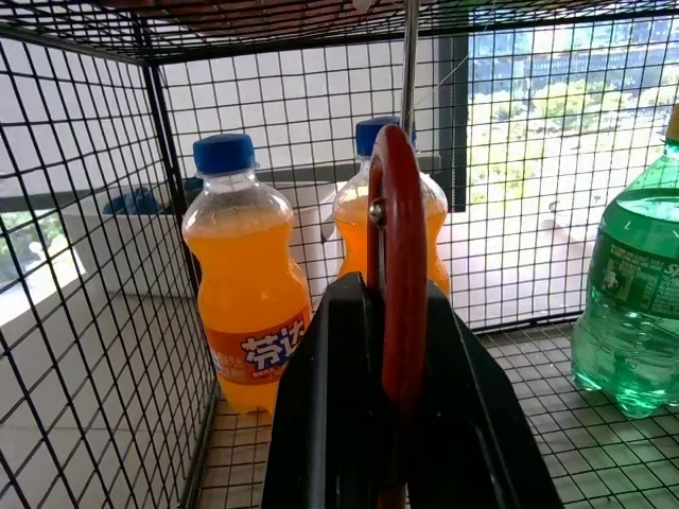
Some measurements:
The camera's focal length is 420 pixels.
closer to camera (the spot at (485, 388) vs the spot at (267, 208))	spot at (485, 388)
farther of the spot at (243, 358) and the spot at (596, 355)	spot at (596, 355)
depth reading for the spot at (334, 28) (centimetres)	21
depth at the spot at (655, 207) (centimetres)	20
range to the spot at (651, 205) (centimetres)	21
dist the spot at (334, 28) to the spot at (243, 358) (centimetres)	18
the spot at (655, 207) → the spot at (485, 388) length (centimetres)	20
